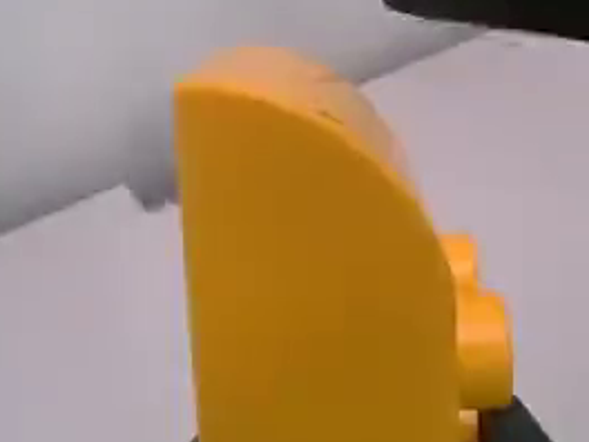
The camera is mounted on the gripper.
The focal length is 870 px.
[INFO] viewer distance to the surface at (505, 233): 0.431 m
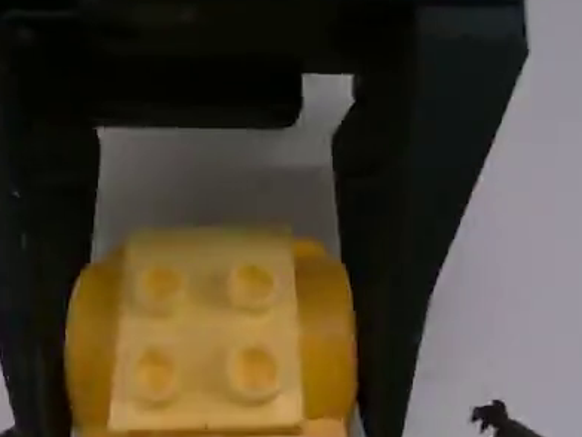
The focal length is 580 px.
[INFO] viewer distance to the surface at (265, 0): 0.093 m
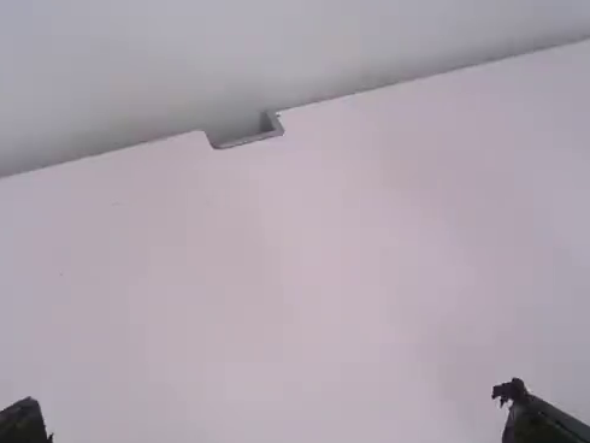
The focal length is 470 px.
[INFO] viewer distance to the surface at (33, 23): 0.323 m
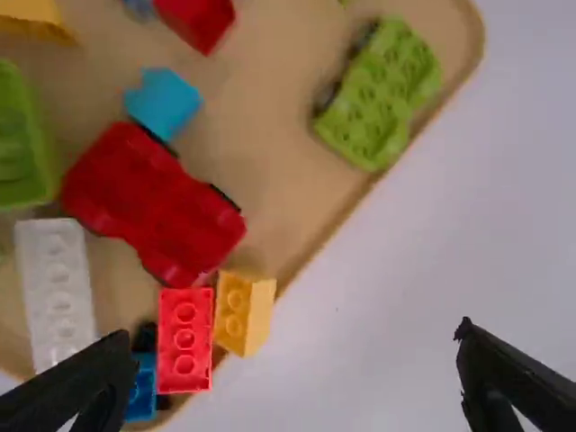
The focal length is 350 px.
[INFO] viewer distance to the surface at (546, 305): 0.329 m
